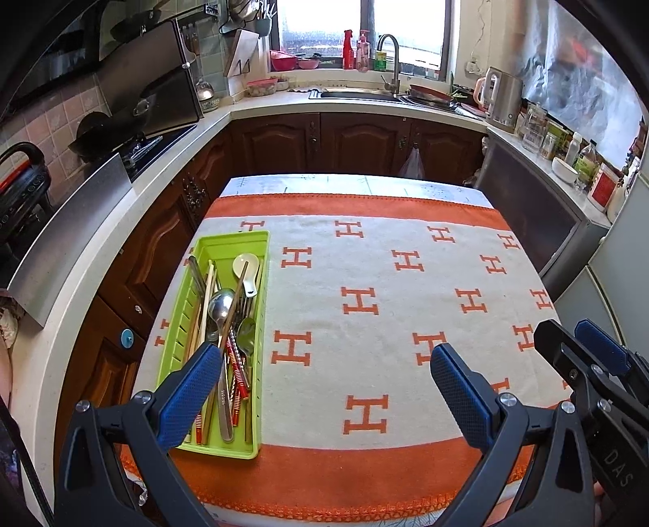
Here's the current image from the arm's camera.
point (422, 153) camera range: 91.4 centimetres
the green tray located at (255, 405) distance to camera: 20.4 centimetres
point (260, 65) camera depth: 94.8 centimetres
